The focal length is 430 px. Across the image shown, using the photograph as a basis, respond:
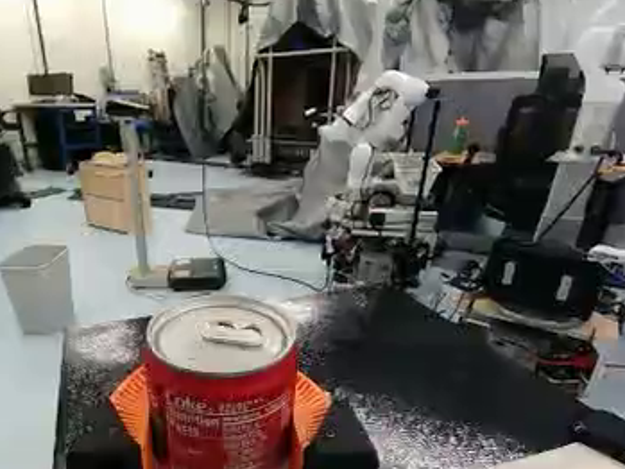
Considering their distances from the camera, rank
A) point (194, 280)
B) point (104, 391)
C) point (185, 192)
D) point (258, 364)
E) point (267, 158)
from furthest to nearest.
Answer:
point (267, 158), point (185, 192), point (194, 280), point (104, 391), point (258, 364)

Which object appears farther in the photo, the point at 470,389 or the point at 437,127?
the point at 437,127

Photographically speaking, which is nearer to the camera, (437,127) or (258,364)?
(258,364)

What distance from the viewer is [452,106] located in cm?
368.3

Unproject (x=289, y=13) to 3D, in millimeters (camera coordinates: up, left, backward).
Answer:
(2327, 299, -5101)

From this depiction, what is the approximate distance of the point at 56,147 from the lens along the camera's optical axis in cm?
637.6

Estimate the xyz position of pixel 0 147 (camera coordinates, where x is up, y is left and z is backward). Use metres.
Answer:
(0.934, 3.197, -4.118)

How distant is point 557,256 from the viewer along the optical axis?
153.5 cm

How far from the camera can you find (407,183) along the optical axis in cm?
256.8

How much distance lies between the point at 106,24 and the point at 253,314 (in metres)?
8.73

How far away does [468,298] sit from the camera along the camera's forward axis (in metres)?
1.72

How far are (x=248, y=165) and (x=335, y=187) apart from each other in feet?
12.60

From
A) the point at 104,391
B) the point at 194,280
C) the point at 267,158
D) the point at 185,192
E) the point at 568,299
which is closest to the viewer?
the point at 104,391

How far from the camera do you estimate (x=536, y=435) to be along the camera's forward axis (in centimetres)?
37.7

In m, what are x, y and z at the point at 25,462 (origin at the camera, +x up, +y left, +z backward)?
(-0.712, 0.897, -1.119)

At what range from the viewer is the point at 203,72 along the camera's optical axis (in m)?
8.32

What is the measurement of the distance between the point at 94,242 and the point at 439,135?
2.88 m

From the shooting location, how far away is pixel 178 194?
196.74 inches

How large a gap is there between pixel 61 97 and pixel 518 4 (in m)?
5.56

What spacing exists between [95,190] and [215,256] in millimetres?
1317

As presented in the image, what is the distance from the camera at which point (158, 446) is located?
0.14 metres

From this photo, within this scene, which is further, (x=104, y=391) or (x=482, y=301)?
(x=482, y=301)

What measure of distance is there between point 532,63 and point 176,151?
565.8cm
